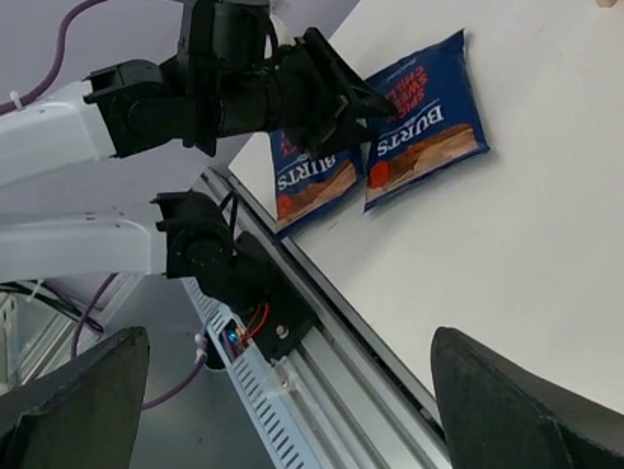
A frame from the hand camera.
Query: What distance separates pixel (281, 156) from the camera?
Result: Roughly 72.0 cm.
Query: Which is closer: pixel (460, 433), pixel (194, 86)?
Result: Pixel (460, 433).
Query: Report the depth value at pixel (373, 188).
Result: Roughly 60.0 cm.
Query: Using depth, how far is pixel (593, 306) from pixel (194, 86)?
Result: Roughly 34.2 cm.
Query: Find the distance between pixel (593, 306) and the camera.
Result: Roughly 41.3 cm.
